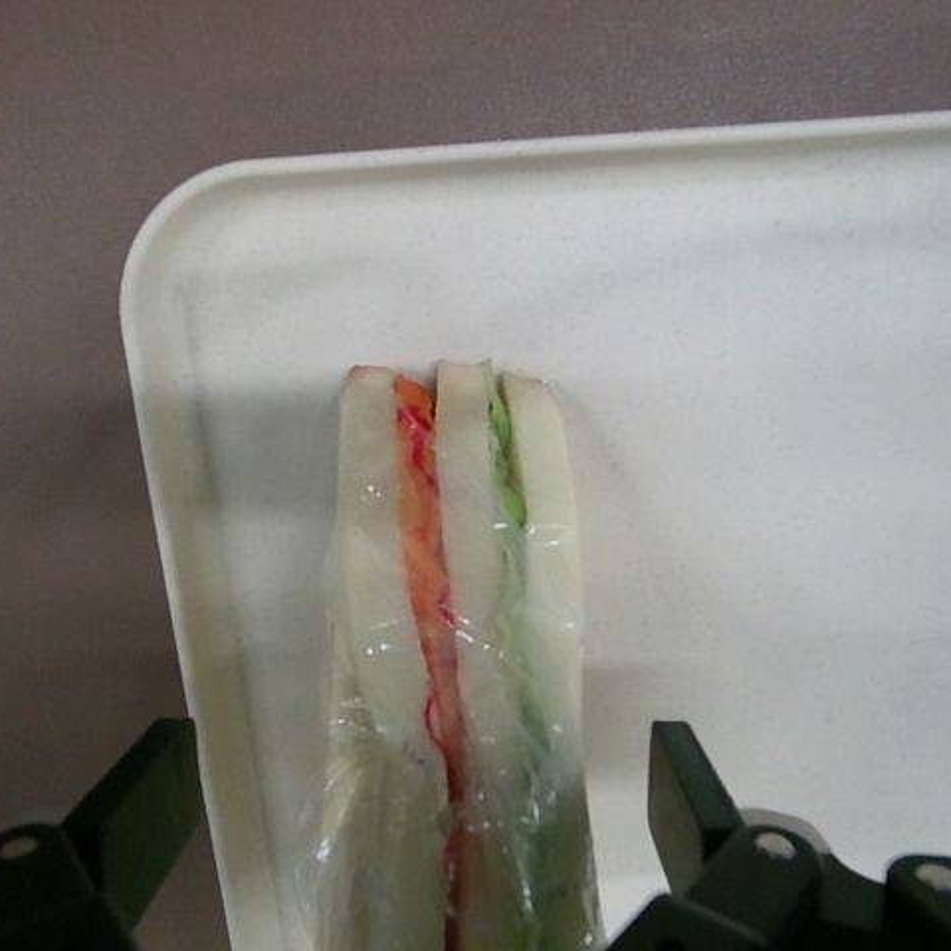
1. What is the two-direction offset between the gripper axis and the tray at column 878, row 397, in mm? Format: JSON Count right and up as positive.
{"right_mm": 105, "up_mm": 69}
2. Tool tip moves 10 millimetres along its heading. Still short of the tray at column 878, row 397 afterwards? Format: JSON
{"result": true}
